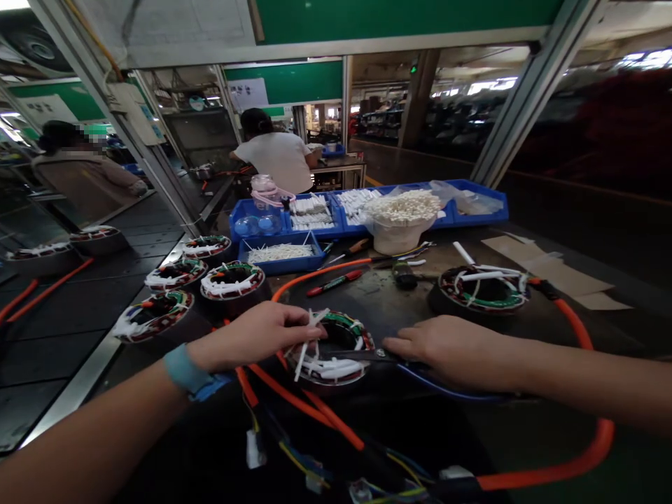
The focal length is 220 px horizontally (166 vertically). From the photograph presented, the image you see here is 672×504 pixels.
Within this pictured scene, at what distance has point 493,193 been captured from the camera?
71.1 centimetres

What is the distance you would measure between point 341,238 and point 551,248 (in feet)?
1.74

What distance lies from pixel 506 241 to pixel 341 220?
442 millimetres

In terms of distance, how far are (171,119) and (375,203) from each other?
87.26 inches

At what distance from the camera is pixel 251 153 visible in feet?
4.13

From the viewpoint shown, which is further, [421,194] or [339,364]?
[421,194]

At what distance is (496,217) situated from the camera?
0.70 metres

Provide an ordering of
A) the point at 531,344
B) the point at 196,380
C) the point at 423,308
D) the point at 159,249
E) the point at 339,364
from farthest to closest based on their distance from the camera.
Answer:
the point at 159,249, the point at 423,308, the point at 339,364, the point at 531,344, the point at 196,380

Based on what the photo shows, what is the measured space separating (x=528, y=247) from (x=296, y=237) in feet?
1.94

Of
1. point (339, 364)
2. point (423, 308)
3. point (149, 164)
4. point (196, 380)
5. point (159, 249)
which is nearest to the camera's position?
point (196, 380)

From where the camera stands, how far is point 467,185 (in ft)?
2.62

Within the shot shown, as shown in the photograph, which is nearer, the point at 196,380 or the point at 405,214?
the point at 196,380

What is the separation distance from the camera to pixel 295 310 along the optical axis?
237 millimetres

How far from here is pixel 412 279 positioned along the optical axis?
1.550ft

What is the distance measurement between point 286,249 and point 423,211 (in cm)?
34.3

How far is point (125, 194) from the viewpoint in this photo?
1.23 m

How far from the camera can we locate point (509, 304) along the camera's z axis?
1.161ft

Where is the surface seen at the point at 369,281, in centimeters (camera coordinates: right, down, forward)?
(7.0, 8.4, 49.5)

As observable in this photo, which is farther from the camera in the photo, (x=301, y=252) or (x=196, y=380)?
(x=301, y=252)

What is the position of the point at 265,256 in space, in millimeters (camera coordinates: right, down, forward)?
(-181, 17, 542)

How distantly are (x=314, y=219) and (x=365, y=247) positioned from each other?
210mm

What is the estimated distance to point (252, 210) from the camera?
2.396 feet

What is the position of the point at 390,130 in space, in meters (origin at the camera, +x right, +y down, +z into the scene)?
(1.406, -4.216, 5.939)
